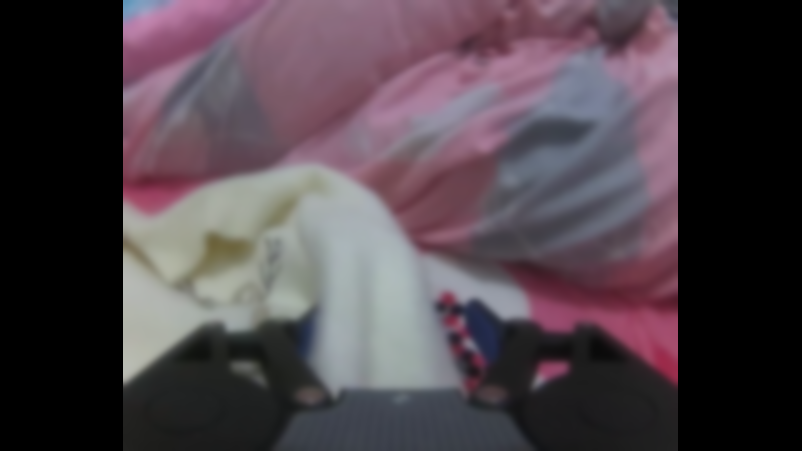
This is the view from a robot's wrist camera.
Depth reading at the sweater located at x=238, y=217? 16.1 centimeters
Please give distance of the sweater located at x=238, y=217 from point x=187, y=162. 16.9 centimeters
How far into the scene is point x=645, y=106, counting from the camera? 15.6 centimeters
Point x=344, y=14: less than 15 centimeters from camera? No
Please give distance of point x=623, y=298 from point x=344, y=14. 34.0 centimeters
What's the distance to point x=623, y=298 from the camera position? 20.8 centimeters
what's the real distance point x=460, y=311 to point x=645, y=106 19.8 centimeters
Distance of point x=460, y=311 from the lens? 19.1 centimeters
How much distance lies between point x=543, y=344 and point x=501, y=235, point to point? 12.5 centimeters
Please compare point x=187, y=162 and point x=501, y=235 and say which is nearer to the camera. Point x=501, y=235
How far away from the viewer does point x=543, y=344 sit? 7.7 centimeters
